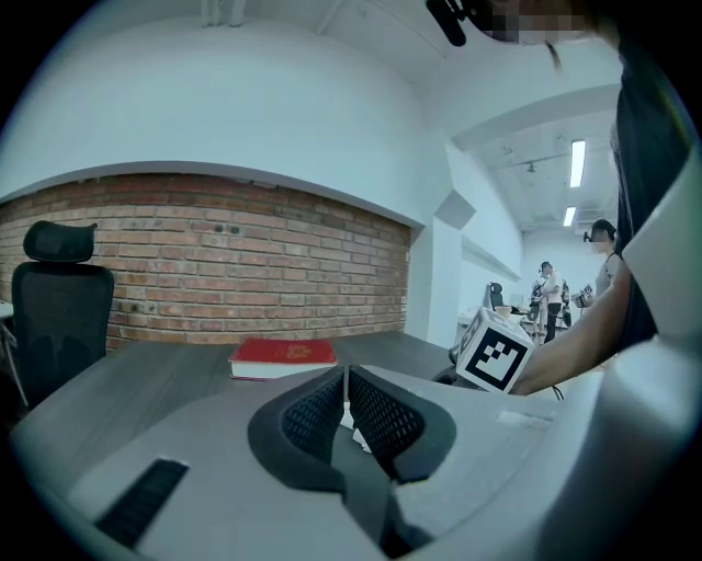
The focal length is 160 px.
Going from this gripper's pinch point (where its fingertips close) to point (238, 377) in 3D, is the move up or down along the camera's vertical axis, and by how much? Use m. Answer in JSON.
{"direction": "down", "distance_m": 0.196}

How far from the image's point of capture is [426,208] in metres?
1.043

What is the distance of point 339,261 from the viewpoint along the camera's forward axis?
2.947 ft

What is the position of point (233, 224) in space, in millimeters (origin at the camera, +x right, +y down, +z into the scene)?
(-517, -258, 632)

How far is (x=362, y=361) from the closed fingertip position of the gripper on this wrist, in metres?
0.483

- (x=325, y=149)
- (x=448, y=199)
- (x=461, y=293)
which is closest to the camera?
(x=325, y=149)

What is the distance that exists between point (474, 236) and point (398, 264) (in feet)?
3.274

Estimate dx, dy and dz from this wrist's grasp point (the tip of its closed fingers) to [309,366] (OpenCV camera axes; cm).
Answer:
(-11.2, 17.2, 29.6)

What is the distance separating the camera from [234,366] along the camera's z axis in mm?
347

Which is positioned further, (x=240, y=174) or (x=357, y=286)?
(x=357, y=286)

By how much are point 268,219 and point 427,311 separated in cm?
107.4

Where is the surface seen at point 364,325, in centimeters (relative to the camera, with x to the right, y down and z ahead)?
(9.5, 27.2, 99.5)

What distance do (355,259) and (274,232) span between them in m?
0.458

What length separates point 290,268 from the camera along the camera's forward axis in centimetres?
76.9

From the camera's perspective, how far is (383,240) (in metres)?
1.047

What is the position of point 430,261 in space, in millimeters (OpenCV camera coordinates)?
(538, -135, 1031)

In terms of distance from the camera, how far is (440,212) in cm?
100.7

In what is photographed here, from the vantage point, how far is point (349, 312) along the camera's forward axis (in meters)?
0.938

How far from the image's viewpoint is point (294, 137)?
600mm

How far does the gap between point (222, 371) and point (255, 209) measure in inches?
26.36

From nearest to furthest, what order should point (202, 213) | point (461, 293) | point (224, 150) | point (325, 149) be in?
point (224, 150) < point (202, 213) < point (325, 149) < point (461, 293)

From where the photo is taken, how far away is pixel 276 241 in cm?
73.4

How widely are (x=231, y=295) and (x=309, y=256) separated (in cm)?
40.7

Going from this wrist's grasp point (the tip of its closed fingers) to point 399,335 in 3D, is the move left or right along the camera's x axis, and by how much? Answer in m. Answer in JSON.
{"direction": "right", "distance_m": 0.258}

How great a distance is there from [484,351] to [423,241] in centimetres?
107.3

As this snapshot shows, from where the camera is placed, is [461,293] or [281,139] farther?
[461,293]

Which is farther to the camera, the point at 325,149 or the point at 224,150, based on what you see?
the point at 325,149
